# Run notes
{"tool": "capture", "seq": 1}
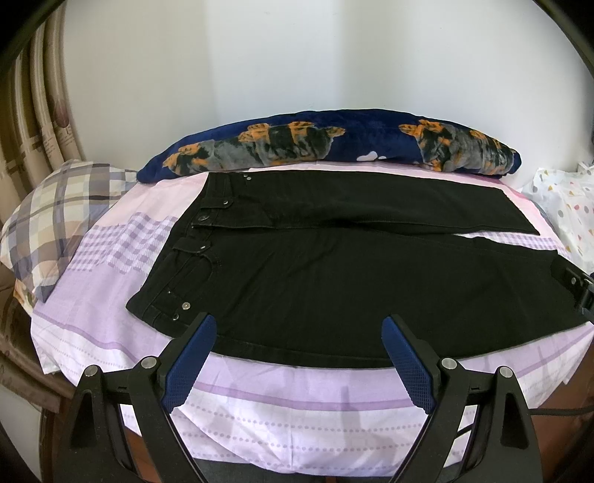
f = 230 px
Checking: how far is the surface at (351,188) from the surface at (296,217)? 0.137 m
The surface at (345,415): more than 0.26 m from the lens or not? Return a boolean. False
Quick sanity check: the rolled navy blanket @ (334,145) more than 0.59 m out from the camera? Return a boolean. False
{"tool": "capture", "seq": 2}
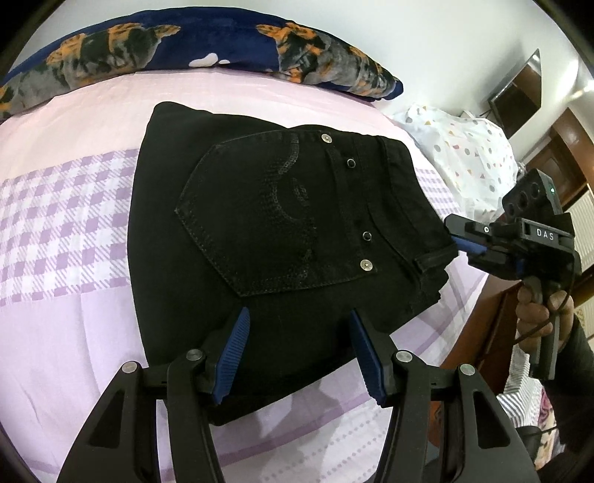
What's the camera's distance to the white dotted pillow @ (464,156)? 0.709 m
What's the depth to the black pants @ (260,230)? 0.138 m
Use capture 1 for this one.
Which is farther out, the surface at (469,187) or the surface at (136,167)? The surface at (136,167)
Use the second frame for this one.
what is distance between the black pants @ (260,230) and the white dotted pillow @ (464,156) 0.994 m
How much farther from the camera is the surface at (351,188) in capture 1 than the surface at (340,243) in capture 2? 0.259 m
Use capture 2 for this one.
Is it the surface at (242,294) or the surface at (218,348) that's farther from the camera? The surface at (242,294)
